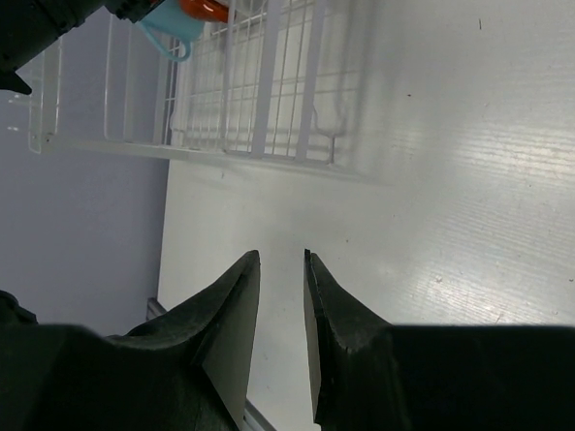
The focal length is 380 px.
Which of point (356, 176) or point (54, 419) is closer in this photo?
point (54, 419)

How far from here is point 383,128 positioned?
0.369m

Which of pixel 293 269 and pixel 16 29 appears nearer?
pixel 16 29

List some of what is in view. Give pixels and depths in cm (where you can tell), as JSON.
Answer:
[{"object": "rack", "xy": [257, 79]}, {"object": "blue mug", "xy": [170, 26], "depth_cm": 53.4}]

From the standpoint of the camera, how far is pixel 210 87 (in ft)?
2.094

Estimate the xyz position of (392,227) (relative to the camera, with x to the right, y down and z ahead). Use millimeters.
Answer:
(100, 11, 362)

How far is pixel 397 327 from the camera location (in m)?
0.034

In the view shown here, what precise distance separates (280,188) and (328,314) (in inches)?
16.32

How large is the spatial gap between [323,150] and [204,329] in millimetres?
375

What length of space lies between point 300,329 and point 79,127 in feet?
1.815

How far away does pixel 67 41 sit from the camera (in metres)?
0.660

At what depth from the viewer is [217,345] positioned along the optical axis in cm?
8.0

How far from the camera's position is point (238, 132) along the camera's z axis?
1.854ft

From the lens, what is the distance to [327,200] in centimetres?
42.9

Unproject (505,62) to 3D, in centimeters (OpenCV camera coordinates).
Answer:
(16.5, -11.6, 28.2)

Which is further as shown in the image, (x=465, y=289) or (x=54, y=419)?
(x=465, y=289)

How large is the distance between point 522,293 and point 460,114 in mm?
148

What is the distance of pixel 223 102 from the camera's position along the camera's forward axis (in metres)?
0.605
